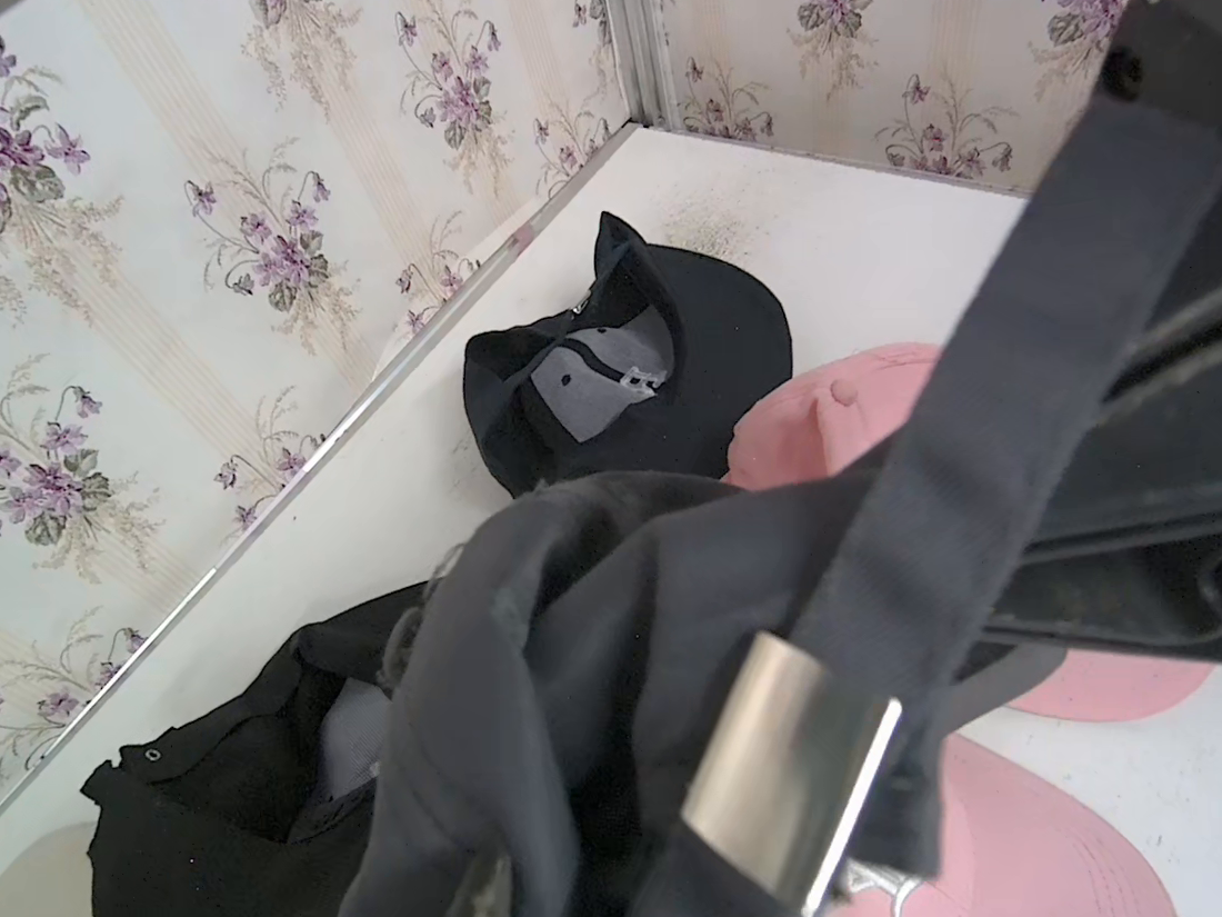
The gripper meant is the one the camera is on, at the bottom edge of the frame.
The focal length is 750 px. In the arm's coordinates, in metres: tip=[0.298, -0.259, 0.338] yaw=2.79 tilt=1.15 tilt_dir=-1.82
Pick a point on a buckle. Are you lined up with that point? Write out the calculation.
Buckle: at (789, 775)
Going straight down, the gripper lands at: (585, 887)
Gap right in the image ≈ 0.027 m
Gap up in the image ≈ 0.005 m
Image right, in the arm's axes = (cos(yaw), sin(yaw)) = (cos(2.79), sin(2.79)) = (-0.939, 0.344)
Image up, in the arm's axes = (-sin(yaw), cos(yaw)) = (-0.344, -0.939)
Move = gap right × image right + gap up × image up = 0.027 × (-0.939, 0.344) + 0.005 × (-0.344, -0.939) = (-0.027, 0.005) m
Goal = tip + move = (0.298, -0.259) + (-0.027, 0.005) = (0.271, -0.254) m
Distance to move = √((-0.027)² + 0.005²) = 0.027 m
Lined up (within 0.02 m)? 0.027 ≥ 0.02, so no
